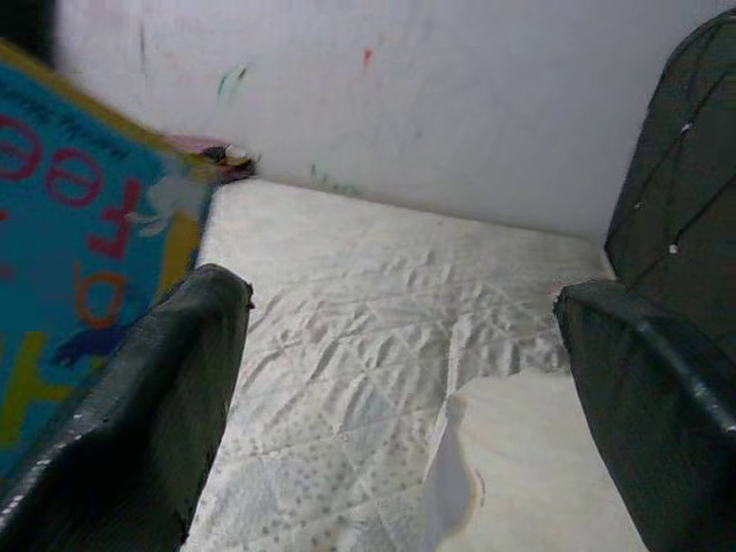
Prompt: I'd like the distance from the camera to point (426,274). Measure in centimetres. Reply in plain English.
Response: 98.9 cm from the camera.

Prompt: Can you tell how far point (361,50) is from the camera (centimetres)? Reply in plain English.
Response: I'd say 123.7 cm.

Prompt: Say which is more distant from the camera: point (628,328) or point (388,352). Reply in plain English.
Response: That would be point (388,352).

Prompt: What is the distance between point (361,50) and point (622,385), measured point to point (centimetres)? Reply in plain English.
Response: About 131.1 cm, straight-line.

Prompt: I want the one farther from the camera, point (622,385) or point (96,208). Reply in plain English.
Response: Point (96,208), I'd say.

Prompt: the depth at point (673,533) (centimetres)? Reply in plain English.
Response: Around 6.7 cm.

